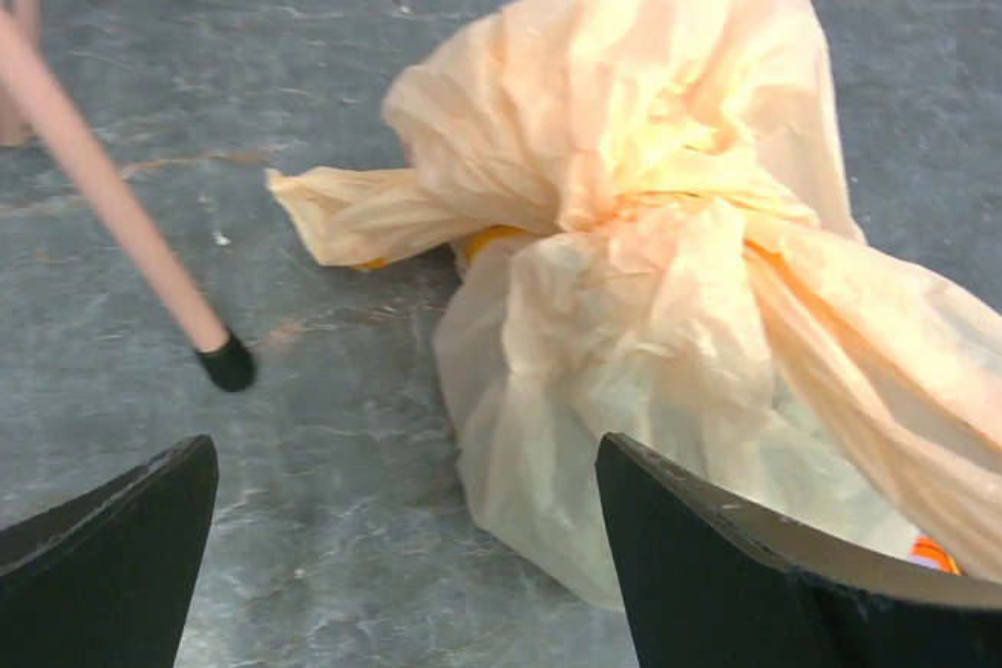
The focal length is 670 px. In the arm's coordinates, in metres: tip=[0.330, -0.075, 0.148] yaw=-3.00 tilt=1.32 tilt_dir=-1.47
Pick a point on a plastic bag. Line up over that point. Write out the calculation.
Plastic bag: at (682, 313)
Spot straight below the gripper: (362, 553)
Gap right in the picture ~ 0.055 m
Gap up in the picture ~ 0.023 m
Picture right, in the arm's axes = (cos(yaw), sin(yaw)) = (cos(-3.00), sin(-3.00)) = (-0.990, -0.141)
Picture up, in the arm's axes = (-sin(yaw), cos(yaw)) = (0.141, -0.990)
Move = gap right * picture right + gap up * picture up = 0.055 * (-0.990, -0.141) + 0.023 * (0.141, -0.990) = (-0.051, -0.031) m
New position = tip + move = (0.330, -0.075) + (-0.051, -0.031) = (0.279, -0.106) m
Distance to move = sqrt((-0.051)**2 + (-0.031)**2) = 0.060 m
Already lined up (within 0.02 m)? 0.060 >= 0.02, so no
